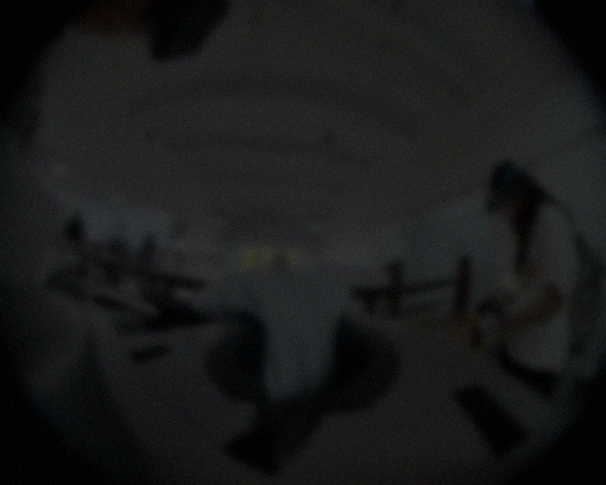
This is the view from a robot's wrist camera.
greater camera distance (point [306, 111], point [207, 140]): Point [207, 140].
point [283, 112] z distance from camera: 2.1 meters.
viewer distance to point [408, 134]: 2.0 meters.
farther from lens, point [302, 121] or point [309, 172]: Point [309, 172].
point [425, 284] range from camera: 1.1 meters.
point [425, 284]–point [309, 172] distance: 4.0 meters.
